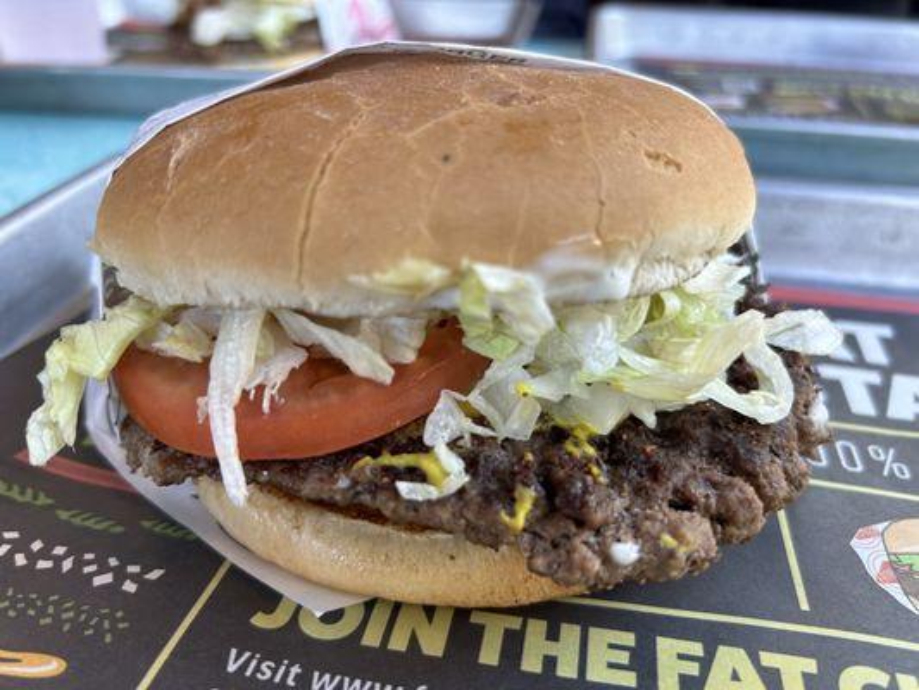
The longest side of the beef patty at pixel (571, 487) is approximately 11.6 cm.
The longest measurement of the toasted top bun at pixel (425, 183) is around 11.0 cm.
The width across the hamburger at pixel (449, 330) works out to 12.2 cm.
The hamburger at pixel (449, 330) sits 24.7 cm from the camera.
The range from the camera to the bottom bun at pixel (376, 552) is 24.5 cm.
